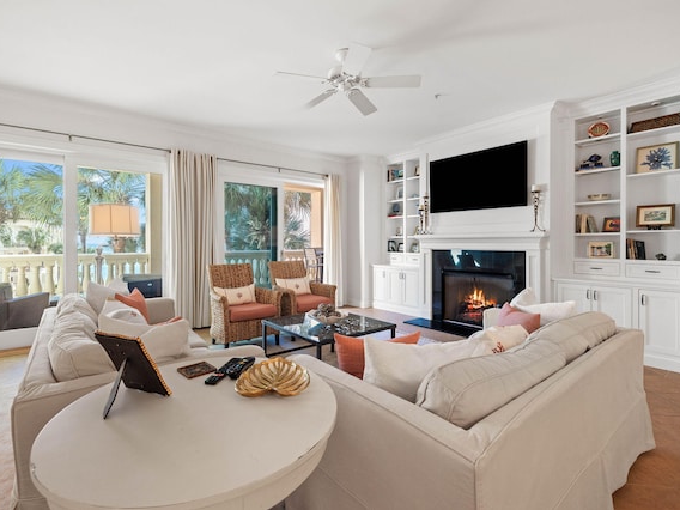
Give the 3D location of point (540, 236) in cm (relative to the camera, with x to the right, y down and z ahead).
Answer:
(219, -20, 408)

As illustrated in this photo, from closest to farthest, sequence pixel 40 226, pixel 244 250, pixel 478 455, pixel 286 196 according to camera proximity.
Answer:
pixel 478 455 → pixel 40 226 → pixel 244 250 → pixel 286 196

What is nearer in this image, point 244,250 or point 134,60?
point 134,60

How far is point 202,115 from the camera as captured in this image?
4248mm

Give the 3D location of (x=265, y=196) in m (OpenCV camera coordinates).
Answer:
(-1.17, -0.90, 5.62)

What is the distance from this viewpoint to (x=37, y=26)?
2.45 meters

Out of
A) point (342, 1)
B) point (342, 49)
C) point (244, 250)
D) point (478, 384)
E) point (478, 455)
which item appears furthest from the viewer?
point (244, 250)

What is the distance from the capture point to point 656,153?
3692mm

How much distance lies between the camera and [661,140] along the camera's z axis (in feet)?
12.2

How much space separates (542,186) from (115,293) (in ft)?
14.3

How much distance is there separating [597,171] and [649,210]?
24.1 inches

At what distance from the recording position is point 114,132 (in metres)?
4.17

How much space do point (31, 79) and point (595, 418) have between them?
4.77m

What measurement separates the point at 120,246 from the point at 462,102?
434 cm

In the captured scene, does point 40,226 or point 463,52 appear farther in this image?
point 40,226

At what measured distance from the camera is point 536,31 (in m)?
2.64

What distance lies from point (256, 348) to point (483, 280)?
3673mm

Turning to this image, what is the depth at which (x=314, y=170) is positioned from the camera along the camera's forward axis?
20.1 feet

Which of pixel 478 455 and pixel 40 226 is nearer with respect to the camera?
pixel 478 455

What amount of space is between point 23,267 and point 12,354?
0.92 meters

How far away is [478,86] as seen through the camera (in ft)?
11.7

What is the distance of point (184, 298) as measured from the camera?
183 inches

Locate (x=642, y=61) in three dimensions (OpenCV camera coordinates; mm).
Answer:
(2522, -1616, 3135)
